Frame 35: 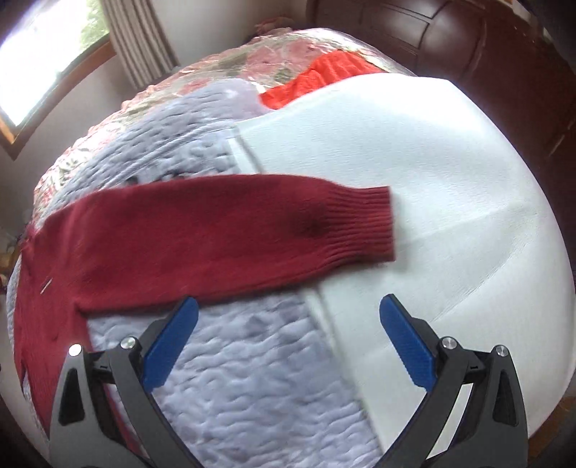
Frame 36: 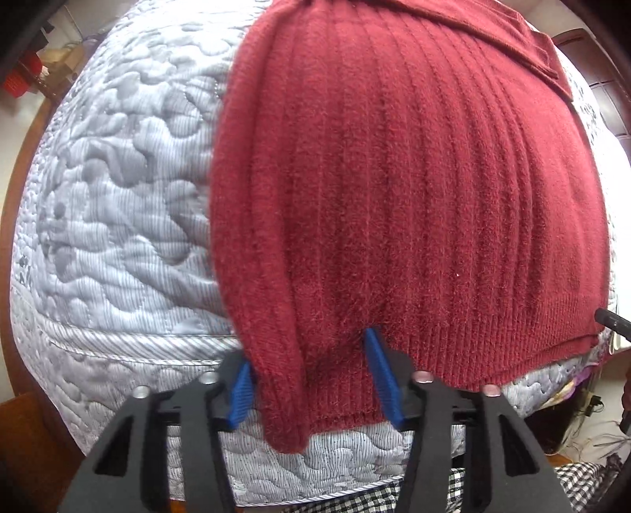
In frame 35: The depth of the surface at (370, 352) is 18cm.
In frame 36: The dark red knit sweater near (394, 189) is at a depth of 11cm.
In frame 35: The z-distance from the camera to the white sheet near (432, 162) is 20cm.
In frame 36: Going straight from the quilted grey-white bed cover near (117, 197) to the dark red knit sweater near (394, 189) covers 15cm.
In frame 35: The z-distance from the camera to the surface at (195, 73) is 78cm.
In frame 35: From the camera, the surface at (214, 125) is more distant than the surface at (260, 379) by 6cm.
